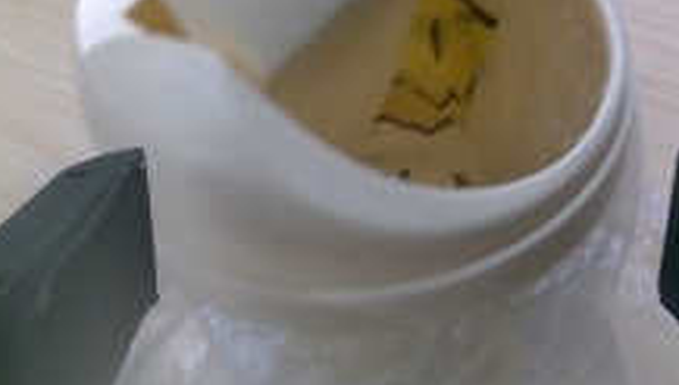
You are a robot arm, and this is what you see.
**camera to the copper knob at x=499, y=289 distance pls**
I can't answer that: there isn't a copper knob in the photo.

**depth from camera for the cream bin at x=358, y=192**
12.0cm

